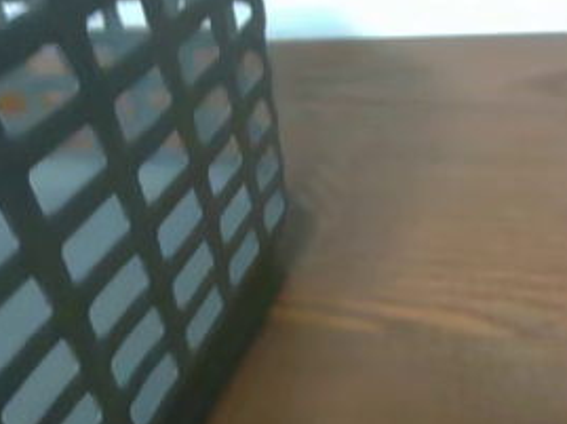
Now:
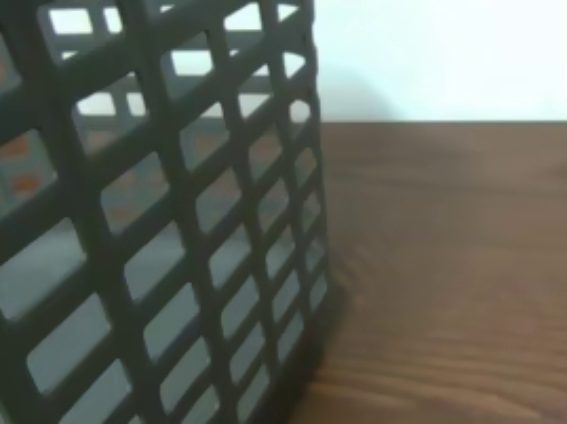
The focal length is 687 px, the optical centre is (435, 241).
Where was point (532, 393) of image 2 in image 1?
[503, 311]
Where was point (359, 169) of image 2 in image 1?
[322, 89]
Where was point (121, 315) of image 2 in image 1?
[31, 232]
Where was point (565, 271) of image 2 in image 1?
[538, 186]
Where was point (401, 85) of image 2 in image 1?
out of view
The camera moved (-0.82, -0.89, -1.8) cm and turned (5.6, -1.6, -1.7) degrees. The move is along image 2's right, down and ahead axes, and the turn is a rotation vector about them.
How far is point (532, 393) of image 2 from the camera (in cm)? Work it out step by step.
In image 1: (503, 311)
Lens distortion: small
With the camera's turn undone = (503, 311) rotated by (-5.6, 1.6, 1.7) degrees = (520, 382)
Parallax in x = 520 - 532 = -12 px
Pixels from centre = 520 - 435 = 85 px
Depth = (focal length × move right - pixels from centre × move ahead) / parallax = (687 × (-0.82) - 85 × (-1.8)) / (-12) = (-563.34 - (-153)) / (-12) = -410.34 / (-12) = 34.2 cm
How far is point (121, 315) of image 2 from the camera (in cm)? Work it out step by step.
In image 1: (31, 232)
Lens distortion: small
With the camera's turn undone = (31, 232) rotated by (-5.6, 1.6, 1.7) degrees = (55, 287)
Parallax in x = 55 - 121 = -66 px
Pixels from centre = 55 - 435 = -380 px
Depth = (focal length × move right - pixels from centre × move ahead) / parallax = (687 × (-0.82) - (-380) × (-1.8)) / (-66) = (-563.34 - 684) / (-66) = -1247.34 / (-66) = 18.9 cm
